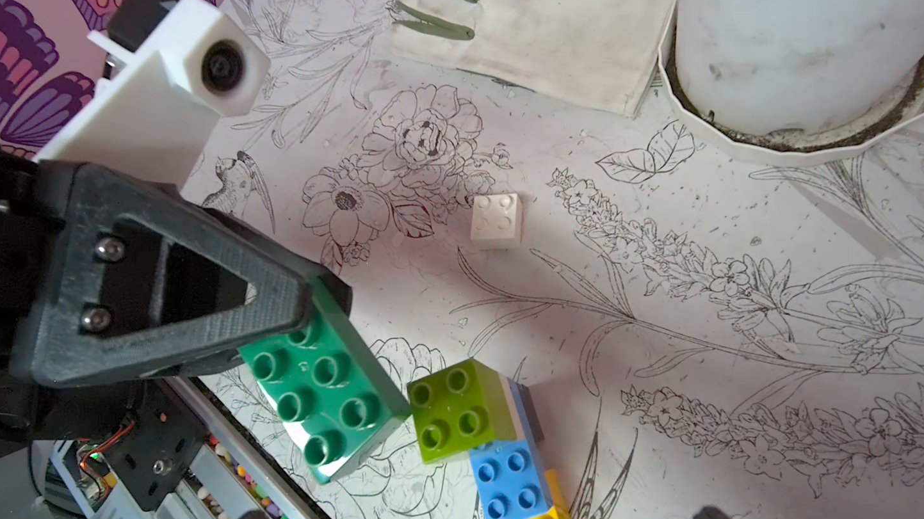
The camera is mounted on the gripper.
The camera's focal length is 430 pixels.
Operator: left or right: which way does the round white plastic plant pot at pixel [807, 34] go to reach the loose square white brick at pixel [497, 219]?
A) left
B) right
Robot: A
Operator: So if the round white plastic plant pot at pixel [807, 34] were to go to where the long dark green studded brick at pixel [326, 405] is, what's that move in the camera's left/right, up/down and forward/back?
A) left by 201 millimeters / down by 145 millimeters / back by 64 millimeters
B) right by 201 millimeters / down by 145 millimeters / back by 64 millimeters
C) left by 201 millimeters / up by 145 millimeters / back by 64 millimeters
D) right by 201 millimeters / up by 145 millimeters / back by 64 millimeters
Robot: A
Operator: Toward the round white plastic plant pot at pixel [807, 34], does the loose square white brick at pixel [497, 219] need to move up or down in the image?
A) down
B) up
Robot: B
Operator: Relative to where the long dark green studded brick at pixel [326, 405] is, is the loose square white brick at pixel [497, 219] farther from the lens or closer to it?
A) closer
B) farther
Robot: B
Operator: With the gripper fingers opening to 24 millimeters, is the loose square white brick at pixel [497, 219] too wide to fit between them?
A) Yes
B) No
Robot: A
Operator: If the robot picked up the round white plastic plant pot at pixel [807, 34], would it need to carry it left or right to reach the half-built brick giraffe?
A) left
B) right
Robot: A
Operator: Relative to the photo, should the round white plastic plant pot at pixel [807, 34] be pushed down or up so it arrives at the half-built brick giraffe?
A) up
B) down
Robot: B
